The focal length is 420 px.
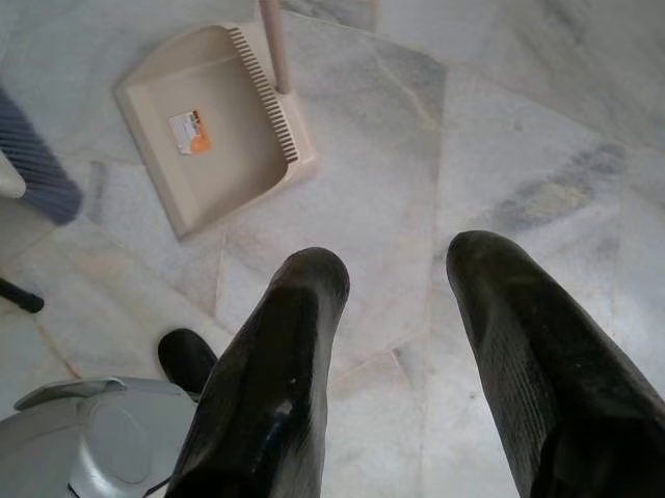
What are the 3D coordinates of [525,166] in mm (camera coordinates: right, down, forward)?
(322, -137, 703)

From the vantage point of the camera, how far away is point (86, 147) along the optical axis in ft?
2.062

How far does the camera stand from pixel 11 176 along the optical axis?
52.6cm

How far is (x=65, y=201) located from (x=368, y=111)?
0.479 m

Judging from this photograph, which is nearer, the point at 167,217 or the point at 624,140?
the point at 167,217

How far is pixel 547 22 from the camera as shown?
28.84 inches

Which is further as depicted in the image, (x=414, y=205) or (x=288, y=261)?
(x=414, y=205)

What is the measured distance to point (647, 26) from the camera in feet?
2.539

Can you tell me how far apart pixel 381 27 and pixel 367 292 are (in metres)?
0.440

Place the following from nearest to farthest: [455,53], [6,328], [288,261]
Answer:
[288,261] < [6,328] < [455,53]

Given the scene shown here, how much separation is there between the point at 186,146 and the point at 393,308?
405 millimetres

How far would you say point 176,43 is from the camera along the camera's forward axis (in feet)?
1.917

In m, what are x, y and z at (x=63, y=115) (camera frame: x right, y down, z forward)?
(-0.411, -0.201, 0.627)

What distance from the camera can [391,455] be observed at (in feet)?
2.122

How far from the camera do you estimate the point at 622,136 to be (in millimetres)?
728

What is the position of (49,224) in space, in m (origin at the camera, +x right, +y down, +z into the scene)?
(-0.428, -0.035, 0.620)

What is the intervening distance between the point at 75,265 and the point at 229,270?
0.228 meters

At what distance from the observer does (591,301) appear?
2.294ft

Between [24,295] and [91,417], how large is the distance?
431mm

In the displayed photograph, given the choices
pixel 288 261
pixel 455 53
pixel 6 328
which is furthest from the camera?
pixel 455 53

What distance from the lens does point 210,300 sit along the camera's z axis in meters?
0.640

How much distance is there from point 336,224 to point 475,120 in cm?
29.6
